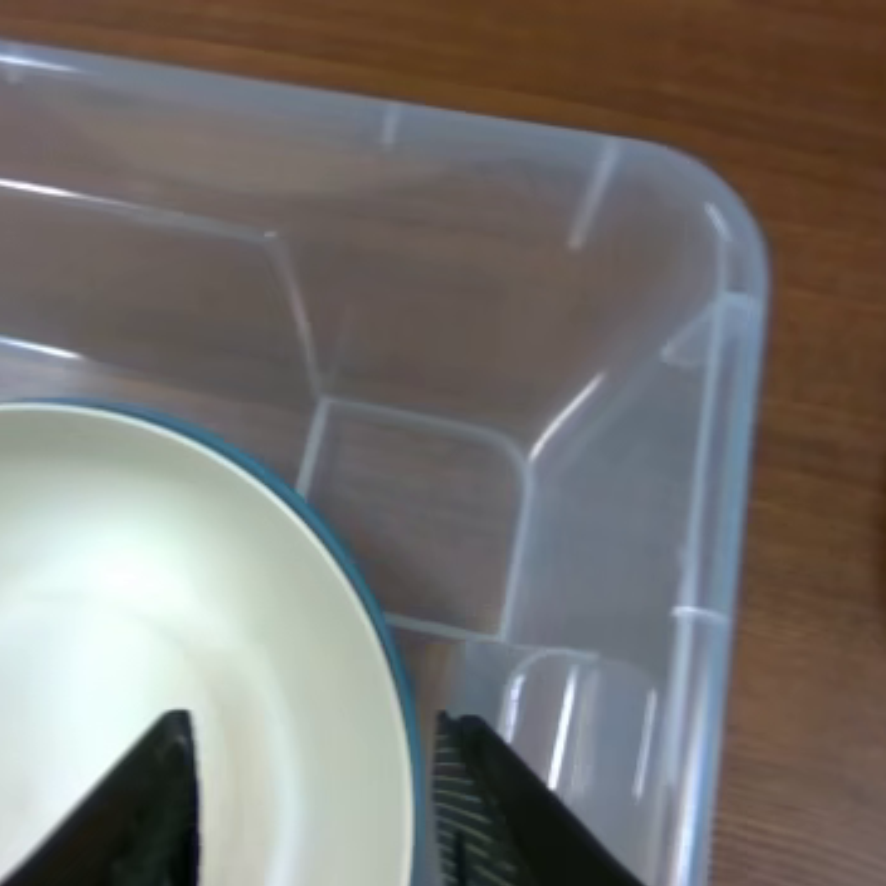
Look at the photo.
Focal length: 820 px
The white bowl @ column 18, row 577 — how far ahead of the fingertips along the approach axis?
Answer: 13.1cm
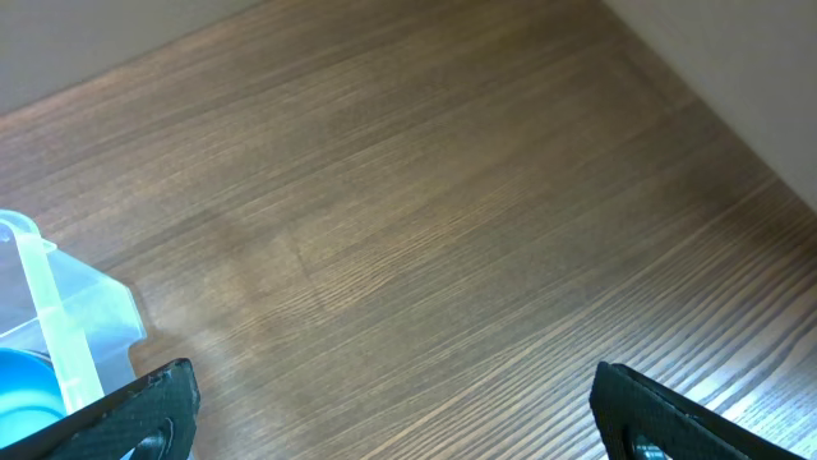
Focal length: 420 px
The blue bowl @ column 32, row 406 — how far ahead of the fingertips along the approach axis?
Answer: 16.1cm
